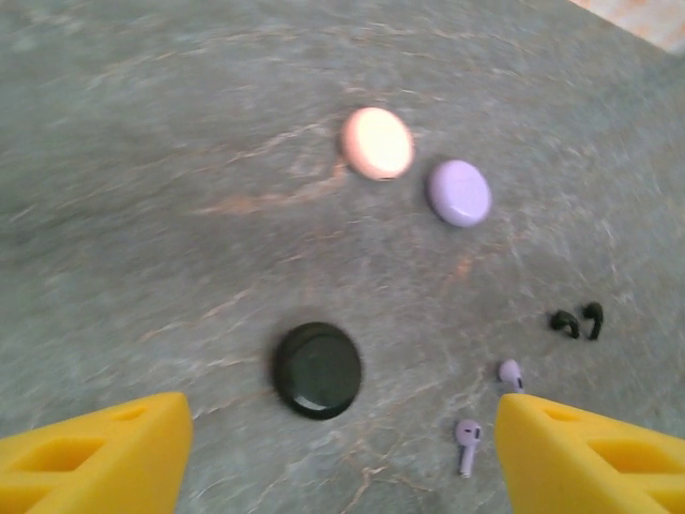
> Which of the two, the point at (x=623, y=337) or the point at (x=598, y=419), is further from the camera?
The point at (x=623, y=337).
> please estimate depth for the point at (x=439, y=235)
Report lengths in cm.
30.0 cm.
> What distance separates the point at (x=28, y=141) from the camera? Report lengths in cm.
19.3 cm.
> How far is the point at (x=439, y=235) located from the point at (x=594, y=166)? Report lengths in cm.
24.7 cm.
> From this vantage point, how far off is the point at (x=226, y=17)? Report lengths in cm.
26.4 cm.
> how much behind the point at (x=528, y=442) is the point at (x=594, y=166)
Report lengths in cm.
35.3 cm.
